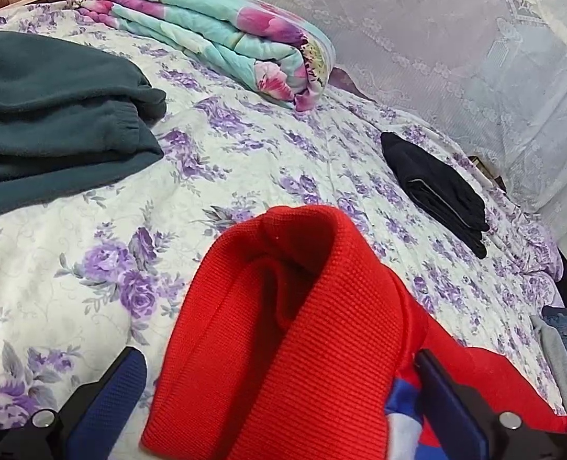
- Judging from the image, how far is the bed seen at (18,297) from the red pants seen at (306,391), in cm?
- 9.8 cm
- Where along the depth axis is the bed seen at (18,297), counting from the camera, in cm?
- 8.0 cm
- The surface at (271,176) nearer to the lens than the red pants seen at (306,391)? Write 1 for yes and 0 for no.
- 0
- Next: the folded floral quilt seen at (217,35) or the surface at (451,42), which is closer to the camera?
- the folded floral quilt seen at (217,35)
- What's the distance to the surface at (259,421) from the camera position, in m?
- 0.070 m
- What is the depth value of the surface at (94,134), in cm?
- 14.1 cm
